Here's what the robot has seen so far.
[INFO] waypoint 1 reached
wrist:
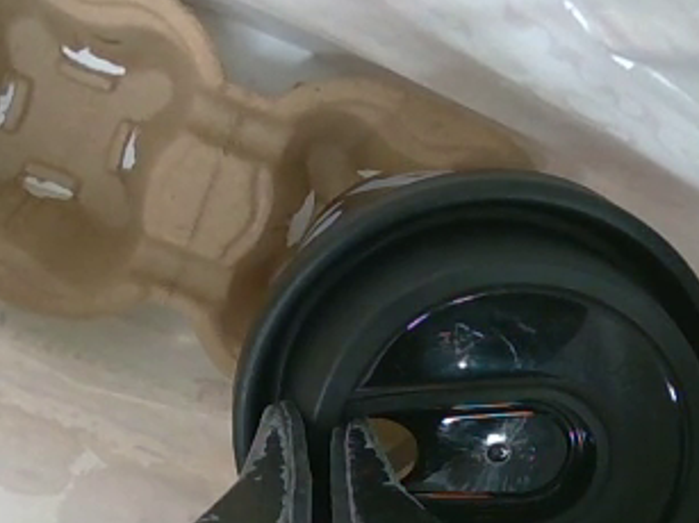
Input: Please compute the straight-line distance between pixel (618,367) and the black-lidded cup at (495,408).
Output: approximately 2.1 cm
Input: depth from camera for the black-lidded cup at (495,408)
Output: approximately 14.5 cm
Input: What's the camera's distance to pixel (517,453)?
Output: approximately 15.0 cm
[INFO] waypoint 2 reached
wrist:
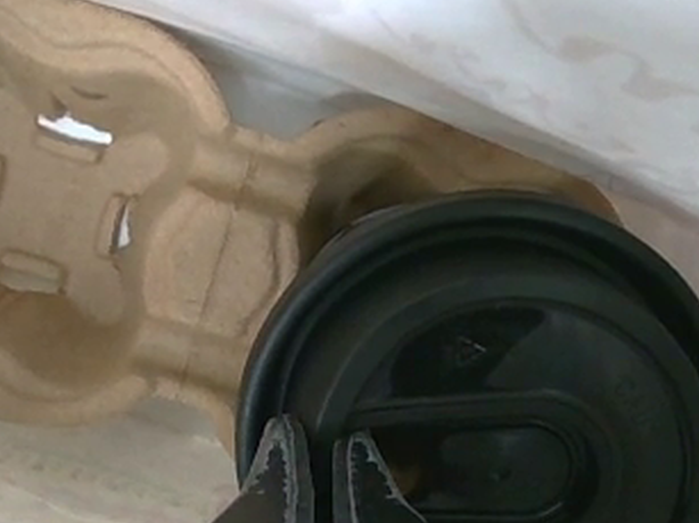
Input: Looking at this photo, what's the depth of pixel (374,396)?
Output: approximately 13.7 cm
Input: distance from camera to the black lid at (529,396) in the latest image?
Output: approximately 13.5 cm
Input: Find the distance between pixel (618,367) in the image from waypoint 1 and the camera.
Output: approximately 14.5 cm
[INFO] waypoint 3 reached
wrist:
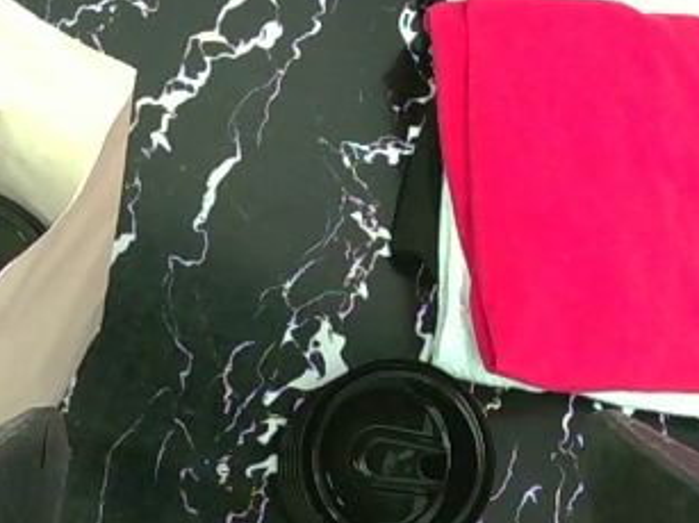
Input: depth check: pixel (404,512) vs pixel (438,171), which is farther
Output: pixel (438,171)
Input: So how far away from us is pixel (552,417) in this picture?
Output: approximately 50.4 cm
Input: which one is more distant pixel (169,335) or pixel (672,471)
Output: pixel (169,335)
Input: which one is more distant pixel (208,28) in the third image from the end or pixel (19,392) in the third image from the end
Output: pixel (208,28) in the third image from the end
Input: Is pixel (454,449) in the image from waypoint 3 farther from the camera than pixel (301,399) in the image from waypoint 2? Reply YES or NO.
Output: YES
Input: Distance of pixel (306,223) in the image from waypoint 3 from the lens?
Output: approximately 49.6 cm
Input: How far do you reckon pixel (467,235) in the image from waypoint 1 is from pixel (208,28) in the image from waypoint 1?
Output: approximately 17.9 cm
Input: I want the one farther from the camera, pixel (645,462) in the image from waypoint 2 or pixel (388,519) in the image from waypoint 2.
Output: pixel (645,462) in the image from waypoint 2
